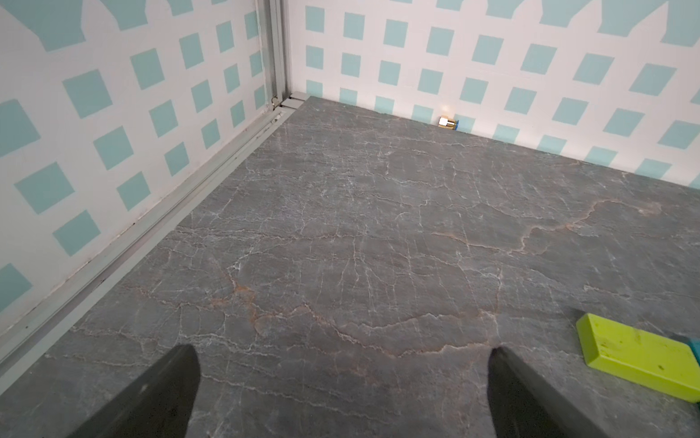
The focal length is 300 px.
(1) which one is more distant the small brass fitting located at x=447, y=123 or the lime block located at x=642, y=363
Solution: small brass fitting
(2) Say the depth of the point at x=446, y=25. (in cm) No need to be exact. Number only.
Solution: 37
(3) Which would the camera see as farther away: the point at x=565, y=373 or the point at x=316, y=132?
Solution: point at x=316, y=132
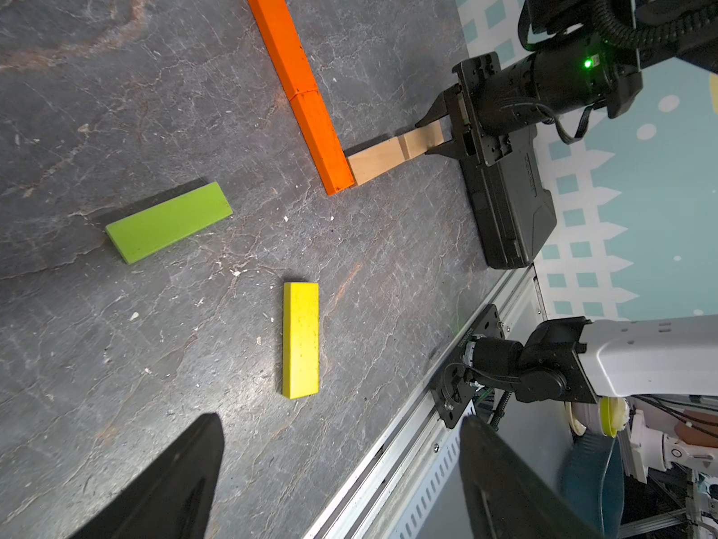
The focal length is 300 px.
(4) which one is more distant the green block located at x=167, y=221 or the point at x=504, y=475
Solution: green block located at x=167, y=221
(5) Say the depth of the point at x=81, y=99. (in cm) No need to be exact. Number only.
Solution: 17
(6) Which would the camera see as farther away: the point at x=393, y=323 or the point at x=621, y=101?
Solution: point at x=393, y=323
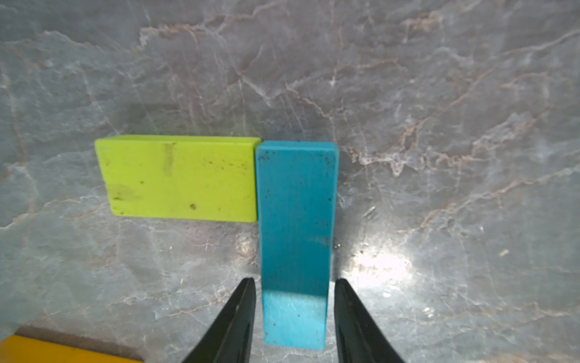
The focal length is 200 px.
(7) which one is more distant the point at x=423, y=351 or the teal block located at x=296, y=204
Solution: point at x=423, y=351
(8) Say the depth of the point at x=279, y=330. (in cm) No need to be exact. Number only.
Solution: 9
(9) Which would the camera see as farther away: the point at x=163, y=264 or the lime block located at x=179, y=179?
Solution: point at x=163, y=264
